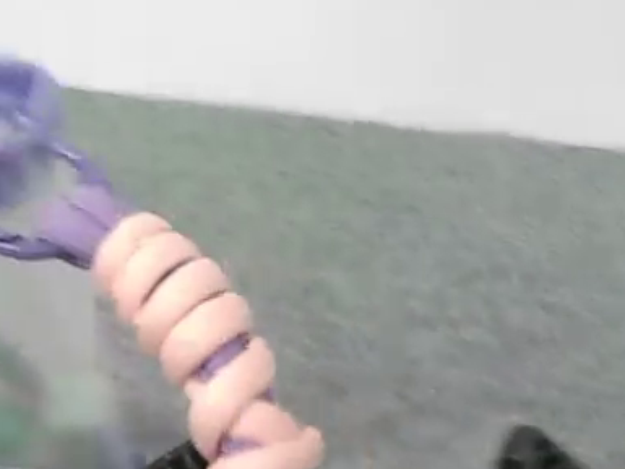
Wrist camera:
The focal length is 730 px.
Which one is more distant from the lens: the spot at x=473, y=450 or the spot at x=456, y=38? Answer: The spot at x=456, y=38
is the spot at x=122, y=336 further away than 59 cm from cam
Reply YES or NO. Answer: NO
is the spot at x=262, y=335 more distant from the lens than the spot at x=448, y=99
Reply YES or NO. Answer: NO
Out of the spot at x=512, y=318 and the spot at x=479, y=461, which one is the farther away? Answer: The spot at x=512, y=318
What is the true 3D distance from the spot at x=512, y=318 to the spot at x=479, y=461? (in cm) Answer: 9.7 cm
